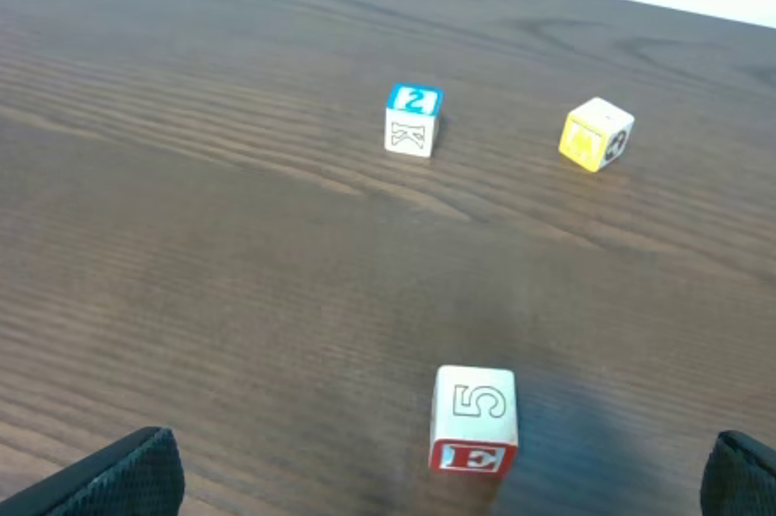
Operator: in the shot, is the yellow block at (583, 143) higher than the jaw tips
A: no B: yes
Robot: B: yes
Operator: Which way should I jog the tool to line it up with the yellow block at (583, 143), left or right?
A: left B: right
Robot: B: right
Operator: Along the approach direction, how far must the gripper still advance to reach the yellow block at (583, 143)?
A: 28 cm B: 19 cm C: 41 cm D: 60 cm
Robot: A: 28 cm
